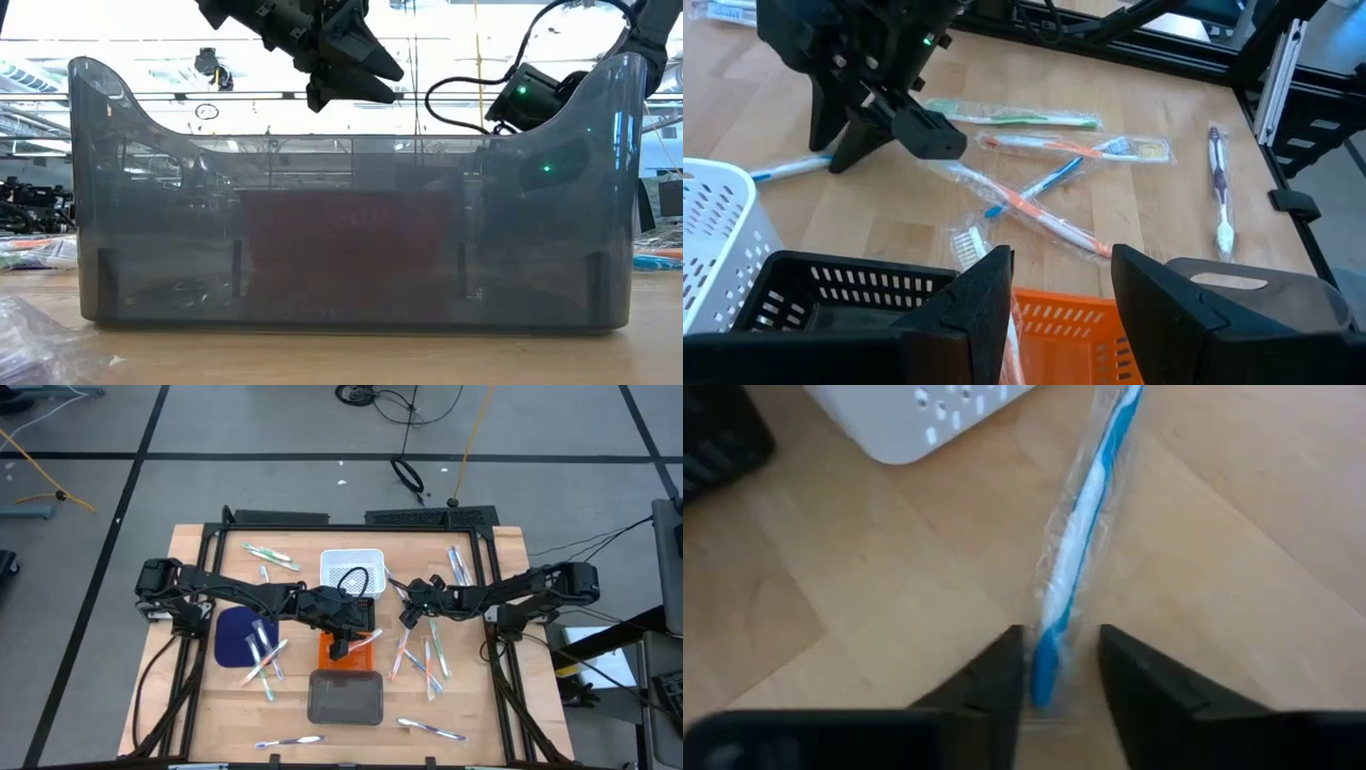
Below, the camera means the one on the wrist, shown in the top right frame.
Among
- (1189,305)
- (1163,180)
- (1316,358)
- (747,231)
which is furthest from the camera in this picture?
(1163,180)

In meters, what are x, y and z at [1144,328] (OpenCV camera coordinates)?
(0.028, 0.032, 0.083)

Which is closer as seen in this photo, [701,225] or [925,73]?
[701,225]

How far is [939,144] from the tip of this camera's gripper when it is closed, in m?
0.157

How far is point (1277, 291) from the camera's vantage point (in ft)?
0.796

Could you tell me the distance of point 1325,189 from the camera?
1668mm

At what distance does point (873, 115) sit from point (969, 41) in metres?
0.228

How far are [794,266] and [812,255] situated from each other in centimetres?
1.3

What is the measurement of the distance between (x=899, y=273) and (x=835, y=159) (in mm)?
134

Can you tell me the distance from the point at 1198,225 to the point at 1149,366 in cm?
29.4

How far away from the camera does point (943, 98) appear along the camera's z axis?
365 mm

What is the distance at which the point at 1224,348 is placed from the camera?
54mm

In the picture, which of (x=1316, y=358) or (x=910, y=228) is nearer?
(x=1316, y=358)

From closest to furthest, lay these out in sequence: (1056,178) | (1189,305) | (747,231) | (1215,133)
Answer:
(1189,305)
(747,231)
(1056,178)
(1215,133)

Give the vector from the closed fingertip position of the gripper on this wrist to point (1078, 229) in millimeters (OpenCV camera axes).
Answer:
(35, 10, 194)

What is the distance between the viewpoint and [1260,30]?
1.430 ft

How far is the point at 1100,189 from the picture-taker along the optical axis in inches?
13.40

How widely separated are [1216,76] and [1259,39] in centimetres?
6.3

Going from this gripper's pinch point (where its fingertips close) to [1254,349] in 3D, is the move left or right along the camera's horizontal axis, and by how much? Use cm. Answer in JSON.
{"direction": "right", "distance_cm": 2.2}

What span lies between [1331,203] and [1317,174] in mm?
183

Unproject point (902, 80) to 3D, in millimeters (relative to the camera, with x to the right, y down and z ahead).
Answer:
(-89, -82, 245)

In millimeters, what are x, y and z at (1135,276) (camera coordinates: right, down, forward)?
(27, 20, 86)

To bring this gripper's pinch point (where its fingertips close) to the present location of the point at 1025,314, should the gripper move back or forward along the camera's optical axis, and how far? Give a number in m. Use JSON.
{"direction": "forward", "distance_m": 0.116}

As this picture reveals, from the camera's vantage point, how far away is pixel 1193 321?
0.062m

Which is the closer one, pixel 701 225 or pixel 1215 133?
pixel 701 225

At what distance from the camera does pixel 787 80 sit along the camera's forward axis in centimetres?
33.5

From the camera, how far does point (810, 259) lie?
0.199m
